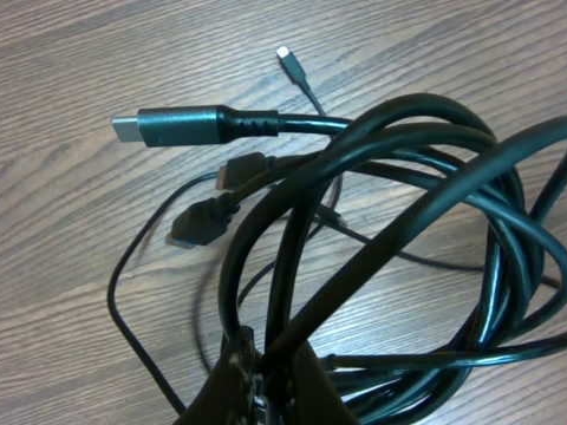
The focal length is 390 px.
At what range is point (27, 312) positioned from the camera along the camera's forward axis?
321 mm

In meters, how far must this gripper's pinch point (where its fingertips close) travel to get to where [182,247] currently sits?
0.244

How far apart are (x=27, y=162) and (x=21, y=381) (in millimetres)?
188

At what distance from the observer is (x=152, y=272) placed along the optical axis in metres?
0.326

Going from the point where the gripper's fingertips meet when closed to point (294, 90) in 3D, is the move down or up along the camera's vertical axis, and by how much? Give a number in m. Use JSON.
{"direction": "up", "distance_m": 0.138}

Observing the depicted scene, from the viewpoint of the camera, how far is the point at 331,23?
1.070 ft

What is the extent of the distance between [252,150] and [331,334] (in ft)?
0.571

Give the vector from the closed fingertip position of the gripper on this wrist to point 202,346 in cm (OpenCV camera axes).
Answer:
(-6.8, 8.2, 23.5)

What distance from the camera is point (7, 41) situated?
31.2 centimetres

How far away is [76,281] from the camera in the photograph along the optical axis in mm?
322

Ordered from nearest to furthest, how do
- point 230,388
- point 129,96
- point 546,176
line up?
point 230,388 → point 129,96 → point 546,176

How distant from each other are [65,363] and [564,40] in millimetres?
517

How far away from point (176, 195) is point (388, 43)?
223mm

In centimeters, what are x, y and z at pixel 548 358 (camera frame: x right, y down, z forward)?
(24.1, 13.2, 34.8)

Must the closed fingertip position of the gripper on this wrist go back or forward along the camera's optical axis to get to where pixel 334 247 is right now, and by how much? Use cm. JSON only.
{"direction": "forward", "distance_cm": 23.8}

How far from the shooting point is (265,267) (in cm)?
33.0

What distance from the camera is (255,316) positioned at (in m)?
0.331

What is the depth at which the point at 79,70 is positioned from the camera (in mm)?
316

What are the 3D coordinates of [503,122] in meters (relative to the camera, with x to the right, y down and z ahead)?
(0.193, -0.079, 0.337)

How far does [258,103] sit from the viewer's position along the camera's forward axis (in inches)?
12.82

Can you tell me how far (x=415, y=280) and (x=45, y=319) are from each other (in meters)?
0.321

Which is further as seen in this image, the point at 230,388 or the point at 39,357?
the point at 39,357

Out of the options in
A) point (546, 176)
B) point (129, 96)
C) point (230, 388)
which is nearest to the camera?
point (230, 388)

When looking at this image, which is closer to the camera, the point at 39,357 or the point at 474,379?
the point at 39,357

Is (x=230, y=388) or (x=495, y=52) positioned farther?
(x=495, y=52)

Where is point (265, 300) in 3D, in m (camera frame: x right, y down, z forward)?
(-0.016, 0.076, 0.332)

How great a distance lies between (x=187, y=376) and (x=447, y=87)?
337 mm
